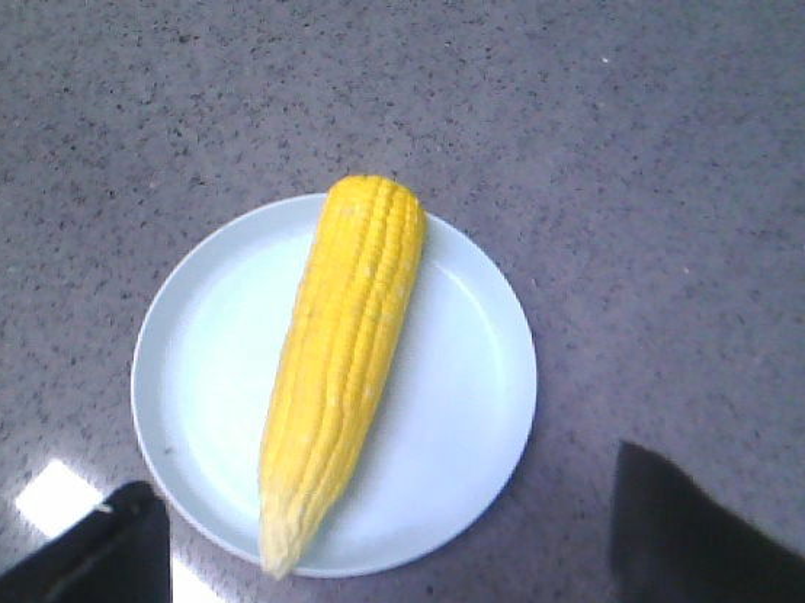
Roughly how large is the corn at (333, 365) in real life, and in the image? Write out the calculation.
Actual size ≈ 17.6 cm
Opposite edges: (275, 575), (386, 179)
Size in pixels = √((386 - 275)² + (575 - 179)²) = 411 px
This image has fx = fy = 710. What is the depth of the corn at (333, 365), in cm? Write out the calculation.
Depth = focal length × actual size / size in pixels = 710 × 17.6 / 411 = 30.4 cm
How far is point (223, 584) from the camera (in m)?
0.316
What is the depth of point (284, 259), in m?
0.363
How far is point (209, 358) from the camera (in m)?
0.344
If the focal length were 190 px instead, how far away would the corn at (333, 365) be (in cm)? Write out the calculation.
Depth = focal length × actual size / size in pixels = 190 × 17.6 / 411 = 8.1 cm
